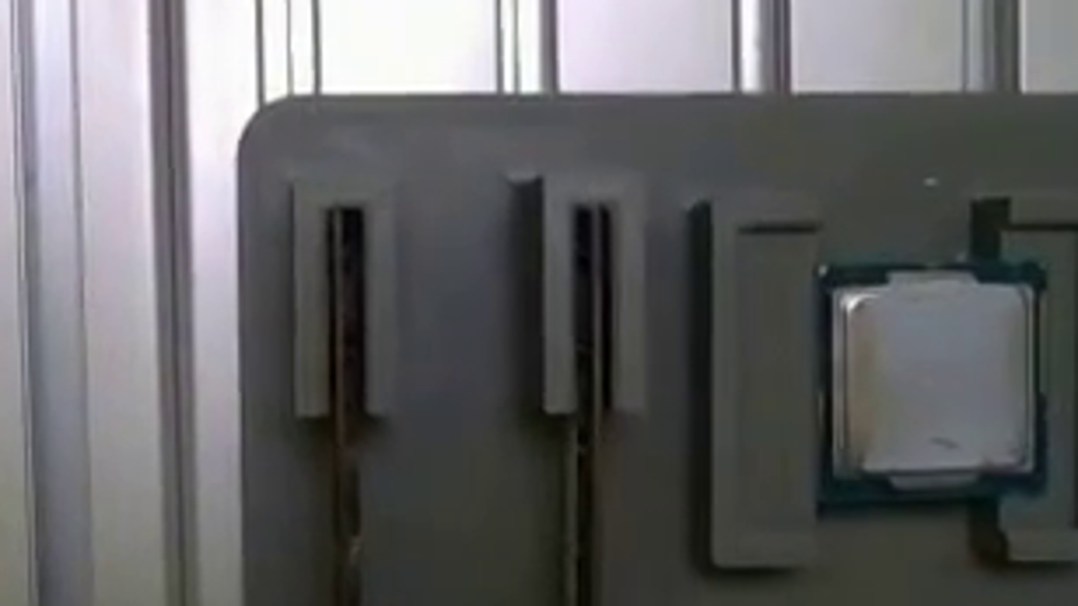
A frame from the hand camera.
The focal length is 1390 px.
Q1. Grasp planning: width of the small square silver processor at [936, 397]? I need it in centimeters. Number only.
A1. 3

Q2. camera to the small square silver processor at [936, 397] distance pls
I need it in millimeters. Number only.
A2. 212

